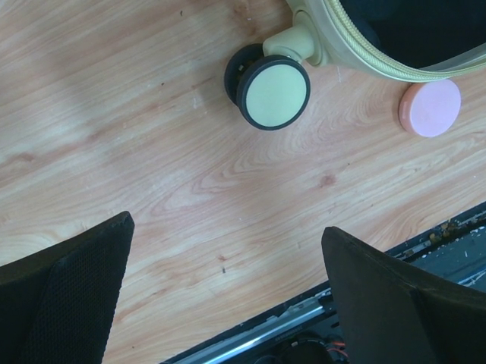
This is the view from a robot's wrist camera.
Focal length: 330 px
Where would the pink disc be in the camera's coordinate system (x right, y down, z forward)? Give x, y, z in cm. (18.9, -7.9, 30.1)
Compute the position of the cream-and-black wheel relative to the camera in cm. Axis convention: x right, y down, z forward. (2.6, -7.3, 22.7)
